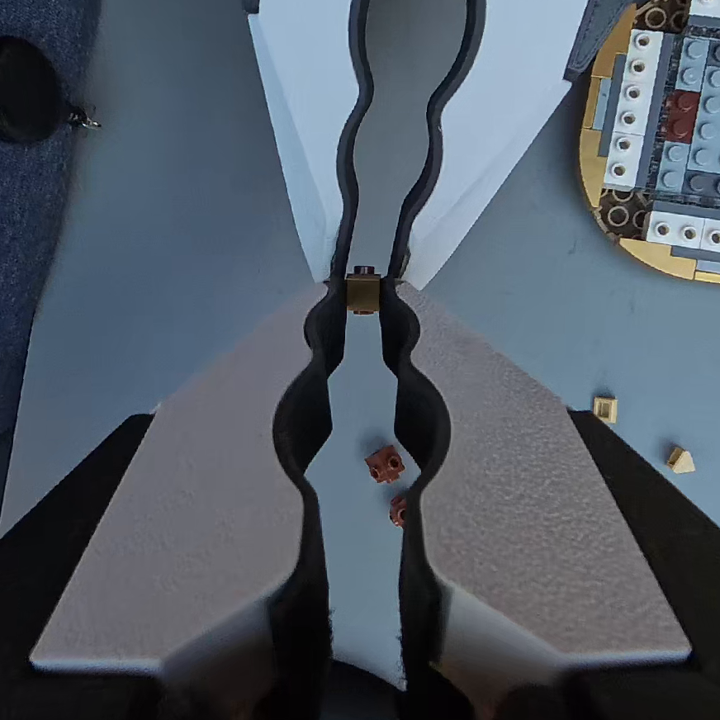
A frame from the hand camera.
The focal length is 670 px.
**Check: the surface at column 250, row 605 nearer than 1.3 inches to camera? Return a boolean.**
false

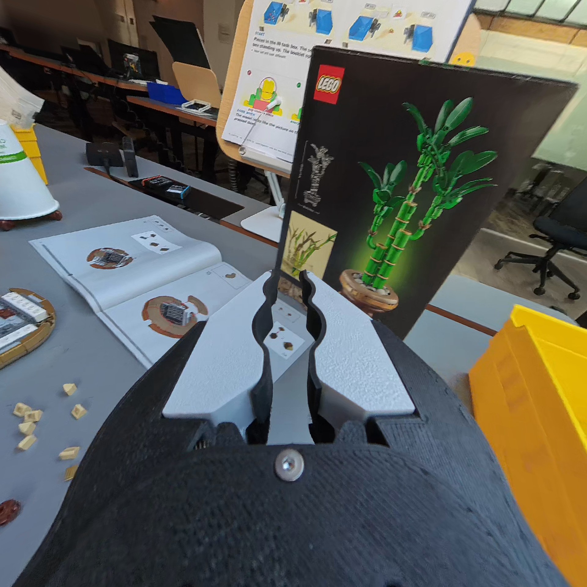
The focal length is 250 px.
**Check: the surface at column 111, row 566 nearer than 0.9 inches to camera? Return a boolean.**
false

